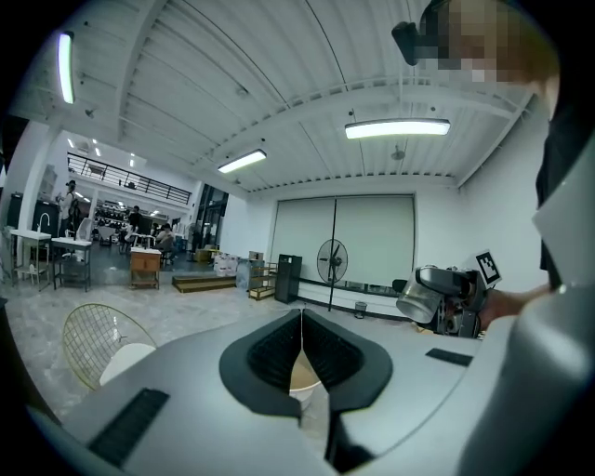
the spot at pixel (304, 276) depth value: 348 centimetres
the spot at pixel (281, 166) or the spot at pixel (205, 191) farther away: the spot at pixel (205, 191)
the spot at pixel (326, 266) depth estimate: 264 centimetres
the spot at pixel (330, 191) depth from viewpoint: 319 centimetres
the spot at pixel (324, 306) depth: 295 centimetres
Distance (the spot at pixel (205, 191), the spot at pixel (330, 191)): 614 centimetres
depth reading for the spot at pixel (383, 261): 270 centimetres
